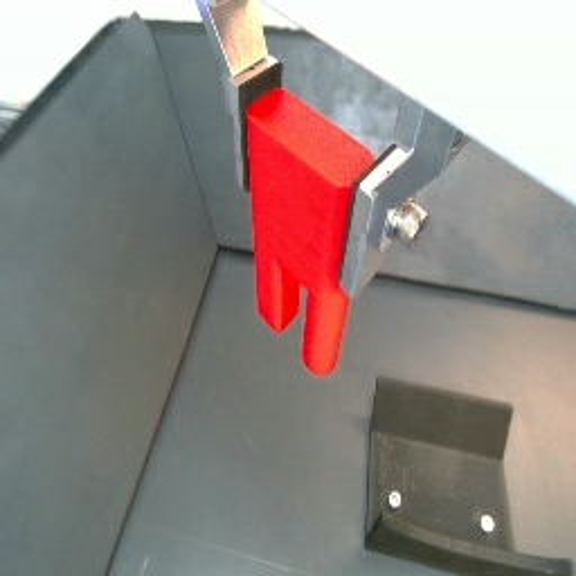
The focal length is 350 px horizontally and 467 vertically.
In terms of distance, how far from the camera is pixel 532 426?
33.9 cm

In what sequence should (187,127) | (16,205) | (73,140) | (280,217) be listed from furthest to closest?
(187,127) → (73,140) → (16,205) → (280,217)

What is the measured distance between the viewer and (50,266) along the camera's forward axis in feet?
1.001

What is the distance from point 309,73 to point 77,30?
491 mm

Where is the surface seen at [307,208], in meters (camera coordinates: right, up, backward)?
(0.010, 0.023, -0.132)

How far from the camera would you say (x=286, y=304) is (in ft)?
0.640

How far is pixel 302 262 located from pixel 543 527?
1.008 feet

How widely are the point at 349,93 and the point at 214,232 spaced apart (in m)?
0.209

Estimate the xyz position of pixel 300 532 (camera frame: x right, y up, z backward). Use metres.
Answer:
(0.017, -0.158, -0.305)

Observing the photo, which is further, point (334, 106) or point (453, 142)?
point (334, 106)

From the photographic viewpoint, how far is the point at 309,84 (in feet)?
1.374

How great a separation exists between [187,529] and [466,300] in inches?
13.82

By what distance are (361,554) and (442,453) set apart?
102 millimetres

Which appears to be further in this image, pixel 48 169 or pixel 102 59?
pixel 102 59

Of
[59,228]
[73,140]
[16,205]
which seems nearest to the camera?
[16,205]

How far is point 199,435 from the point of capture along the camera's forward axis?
350 millimetres

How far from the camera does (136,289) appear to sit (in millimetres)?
361

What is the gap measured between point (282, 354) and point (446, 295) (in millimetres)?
203

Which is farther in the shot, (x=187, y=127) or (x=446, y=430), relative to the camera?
(x=187, y=127)

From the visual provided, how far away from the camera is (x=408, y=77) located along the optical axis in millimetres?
72

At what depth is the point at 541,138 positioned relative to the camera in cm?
5.9

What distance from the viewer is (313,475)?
1.073ft

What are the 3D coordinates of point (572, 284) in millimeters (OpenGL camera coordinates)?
(322, 5, -385)
